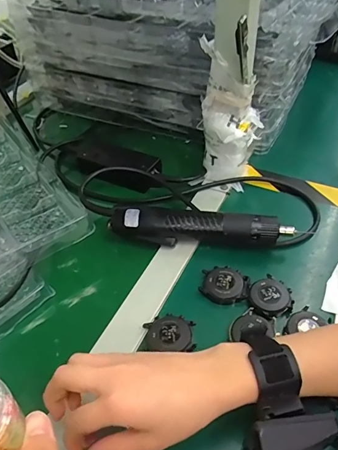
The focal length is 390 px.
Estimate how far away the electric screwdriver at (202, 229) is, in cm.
46.8
